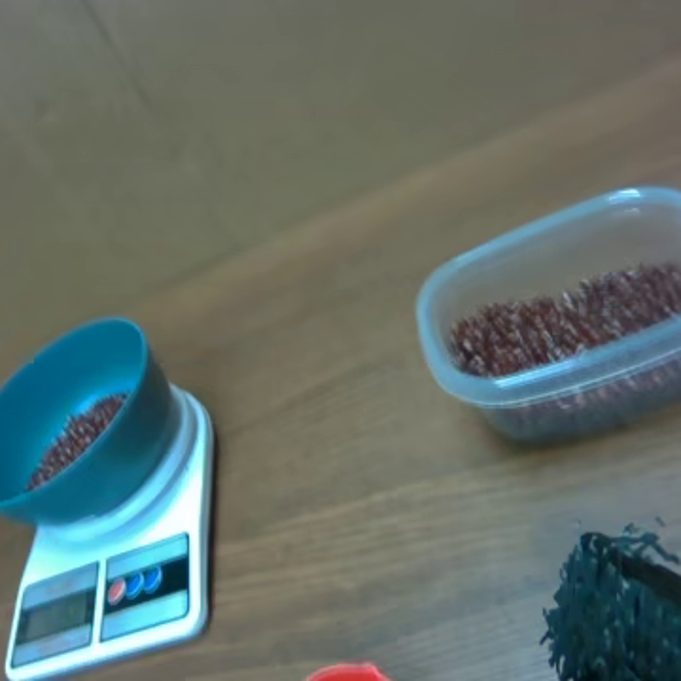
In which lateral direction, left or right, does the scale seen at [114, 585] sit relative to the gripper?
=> left
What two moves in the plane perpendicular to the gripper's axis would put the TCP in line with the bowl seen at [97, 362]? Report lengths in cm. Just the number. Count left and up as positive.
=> +14.8, -16.1
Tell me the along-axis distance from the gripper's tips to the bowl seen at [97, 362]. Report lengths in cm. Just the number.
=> 38.7
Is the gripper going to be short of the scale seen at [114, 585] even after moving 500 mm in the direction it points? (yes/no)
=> no
